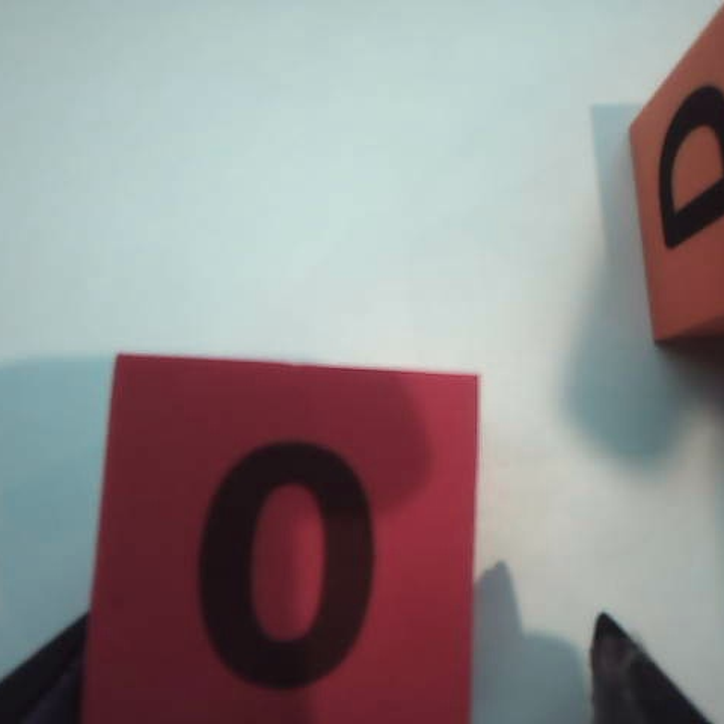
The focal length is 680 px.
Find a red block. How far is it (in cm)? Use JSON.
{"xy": [288, 513], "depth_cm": 8.9}
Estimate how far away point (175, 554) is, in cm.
8.6
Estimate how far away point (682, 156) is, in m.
0.132
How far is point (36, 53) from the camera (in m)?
0.151
